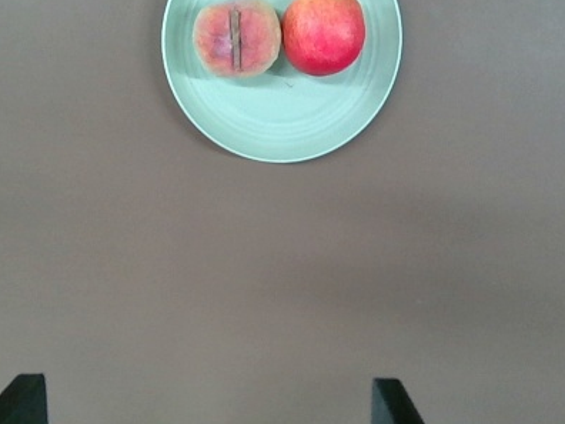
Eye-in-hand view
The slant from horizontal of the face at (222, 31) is 13 deg.
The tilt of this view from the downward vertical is 18 deg.
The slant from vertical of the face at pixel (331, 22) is 84 deg.
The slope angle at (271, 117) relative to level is 7 deg.
